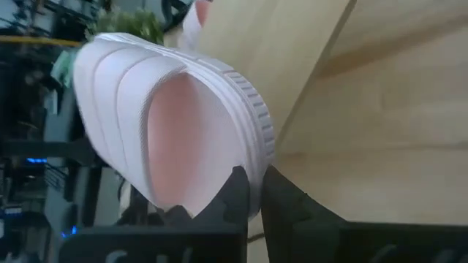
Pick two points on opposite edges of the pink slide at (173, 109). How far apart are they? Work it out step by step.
True size ≈ 8.7 cm
Opposite edges: (148, 199), (190, 52)
Apparent size = √((190 − 148)² + (199 − 52)²) = 153 px
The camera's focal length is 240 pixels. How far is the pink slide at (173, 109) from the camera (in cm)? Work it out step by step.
Distance from the camera = focal length × true size ÷ apparent size = 240 × 8.7 ÷ 153 = 13.6 cm
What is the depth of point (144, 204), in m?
0.665
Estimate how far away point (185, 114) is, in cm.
13.0
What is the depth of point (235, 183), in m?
0.085
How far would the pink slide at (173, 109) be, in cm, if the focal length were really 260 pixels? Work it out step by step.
Distance from the camera = focal length × true size ÷ apparent size = 260 × 8.7 ÷ 153 = 14.8 cm
